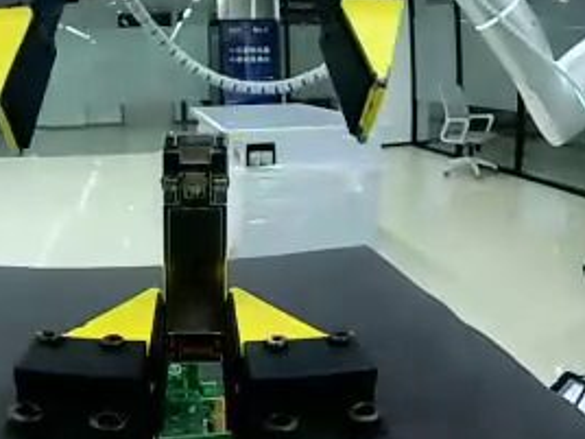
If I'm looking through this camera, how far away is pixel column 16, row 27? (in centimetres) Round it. roughly 11 cm
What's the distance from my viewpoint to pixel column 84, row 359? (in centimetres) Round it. roughly 9 cm
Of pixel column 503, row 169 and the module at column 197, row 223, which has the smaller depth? the module at column 197, row 223
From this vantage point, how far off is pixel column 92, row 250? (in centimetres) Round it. roughly 264 cm
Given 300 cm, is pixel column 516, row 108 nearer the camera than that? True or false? false
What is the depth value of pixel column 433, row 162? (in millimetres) roughly 5464 mm
